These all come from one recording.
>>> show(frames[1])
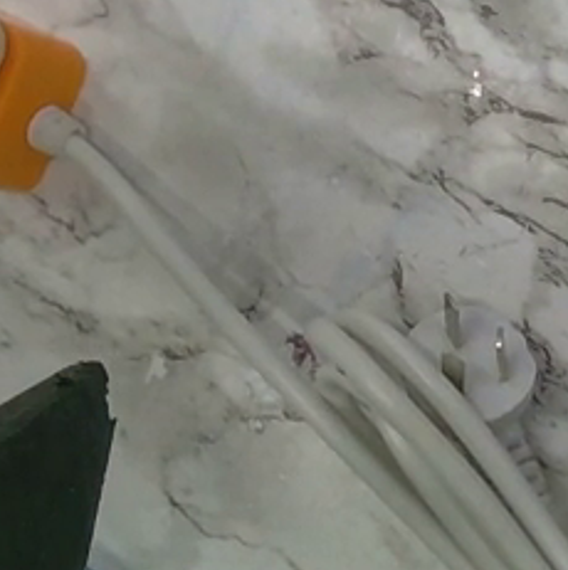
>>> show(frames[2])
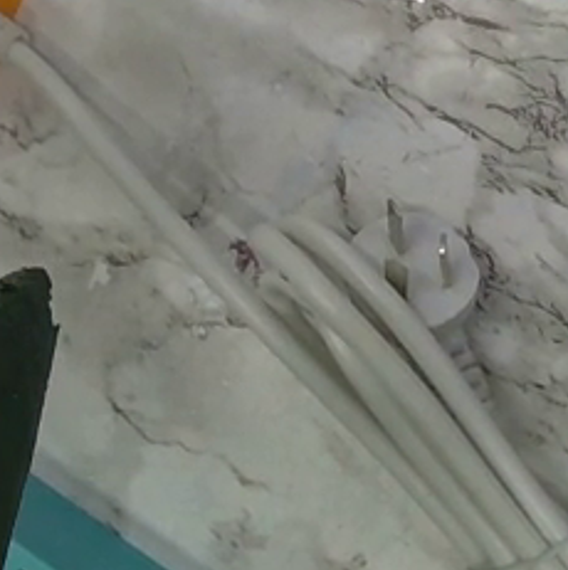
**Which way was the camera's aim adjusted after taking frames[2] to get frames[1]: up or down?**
up

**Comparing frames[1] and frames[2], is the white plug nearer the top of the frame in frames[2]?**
yes

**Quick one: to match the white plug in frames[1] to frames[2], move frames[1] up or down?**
up

